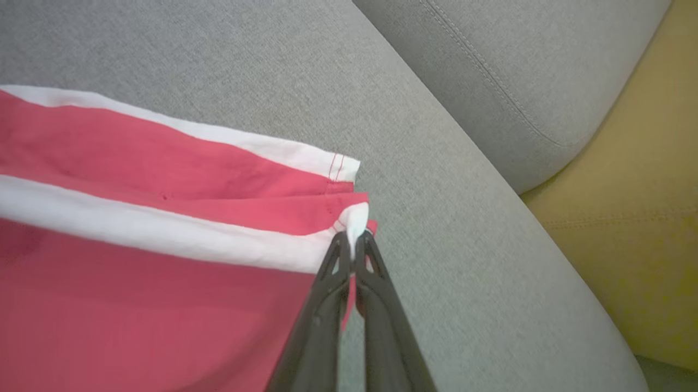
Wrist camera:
**Question:** What's the range from the camera to the spot at [507, 250]?
A) 8.4 cm
B) 24.6 cm
C) 4.9 cm
D) 14.3 cm
**Answer:** B

**Question:** How much is the distance from the spot at [525, 38] to the spot at [507, 250]?
A) 39.6 cm
B) 27.6 cm
**Answer:** B

**Question:** What depth would a depth sensor at the camera report for the spot at [559, 314]?
A) 25.4 cm
B) 37.3 cm
C) 17.3 cm
D) 54.7 cm
**Answer:** A

